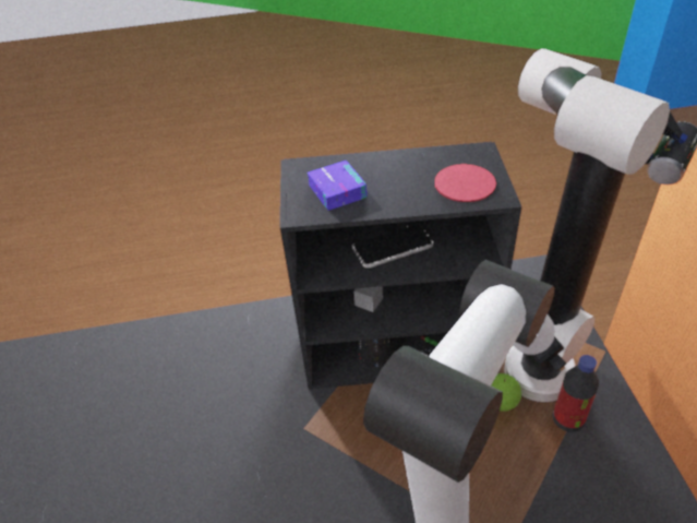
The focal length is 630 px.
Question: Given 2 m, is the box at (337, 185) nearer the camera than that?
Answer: Yes

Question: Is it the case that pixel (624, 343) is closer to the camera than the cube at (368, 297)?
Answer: No

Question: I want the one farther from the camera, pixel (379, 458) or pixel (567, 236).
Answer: Pixel (379, 458)

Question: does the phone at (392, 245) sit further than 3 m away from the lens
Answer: No

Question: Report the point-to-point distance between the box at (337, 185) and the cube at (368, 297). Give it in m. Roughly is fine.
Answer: 0.3 m

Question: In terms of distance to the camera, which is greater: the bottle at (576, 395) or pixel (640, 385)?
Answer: Pixel (640, 385)

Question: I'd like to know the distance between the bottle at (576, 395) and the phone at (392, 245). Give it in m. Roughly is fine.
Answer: 0.4 m

